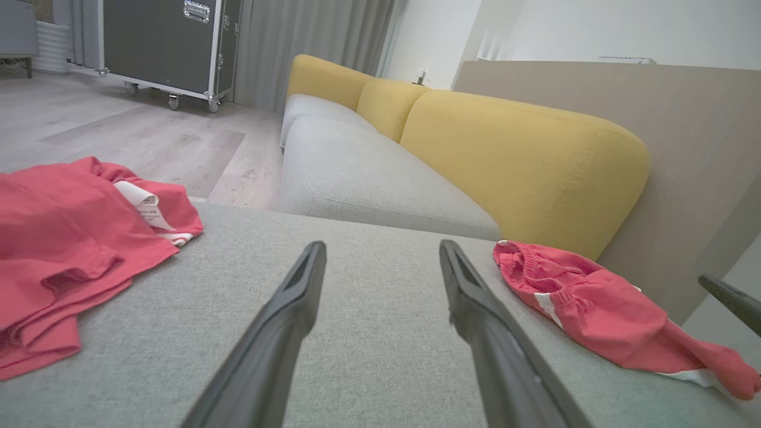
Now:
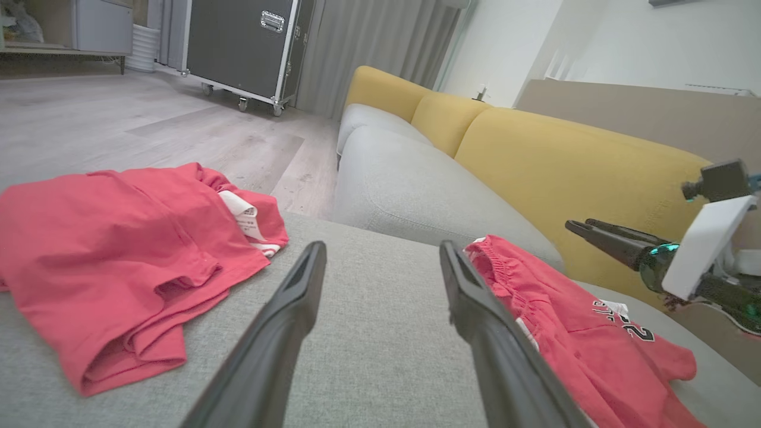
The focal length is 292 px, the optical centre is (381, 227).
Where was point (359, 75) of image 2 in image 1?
[298, 64]
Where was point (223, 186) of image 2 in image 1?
[126, 179]
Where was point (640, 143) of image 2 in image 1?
[557, 113]
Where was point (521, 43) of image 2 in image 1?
[453, 25]
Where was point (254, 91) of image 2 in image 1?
[184, 87]
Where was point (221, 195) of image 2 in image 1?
[117, 186]
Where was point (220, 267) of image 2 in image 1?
[120, 259]
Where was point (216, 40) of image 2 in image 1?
[135, 33]
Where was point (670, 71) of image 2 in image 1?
[586, 46]
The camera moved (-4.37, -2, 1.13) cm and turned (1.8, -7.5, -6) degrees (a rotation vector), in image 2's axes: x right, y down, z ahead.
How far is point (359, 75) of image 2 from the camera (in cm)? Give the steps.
In image 1: (298, 64)
Lens distortion: small
Without the rotation = (298, 64) rotated by (-1.8, 7.5, 6) degrees = (355, 74)
Shift in x = 355 − 359 = -4 px, too small to triangulate
Depth ≈ 252.0 cm
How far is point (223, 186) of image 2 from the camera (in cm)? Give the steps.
In image 1: (126, 179)
Lens distortion: too large to triangulate
Depth ≈ 30.1 cm
